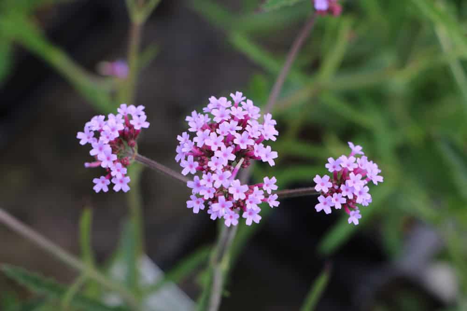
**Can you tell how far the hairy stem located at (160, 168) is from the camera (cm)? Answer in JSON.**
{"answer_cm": 20.6}

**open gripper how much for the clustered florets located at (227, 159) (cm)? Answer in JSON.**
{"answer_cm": 2.7}

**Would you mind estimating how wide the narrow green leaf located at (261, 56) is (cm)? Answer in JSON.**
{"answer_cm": 0.6}

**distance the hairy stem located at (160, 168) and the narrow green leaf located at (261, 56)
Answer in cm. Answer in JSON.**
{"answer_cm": 10.1}

